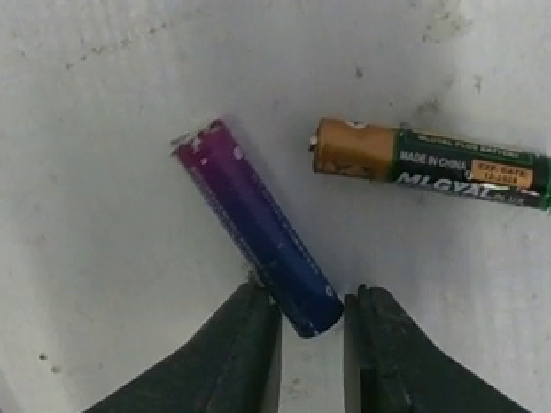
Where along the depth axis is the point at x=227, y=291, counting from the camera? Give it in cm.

15.1 centimetres

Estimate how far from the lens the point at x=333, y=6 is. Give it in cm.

13.0 centimetres

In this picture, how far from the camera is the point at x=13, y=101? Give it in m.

0.141 metres

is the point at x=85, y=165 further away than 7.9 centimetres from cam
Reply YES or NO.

YES

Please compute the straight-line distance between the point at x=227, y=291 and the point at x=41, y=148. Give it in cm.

4.4 centimetres

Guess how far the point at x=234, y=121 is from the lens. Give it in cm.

13.9 centimetres

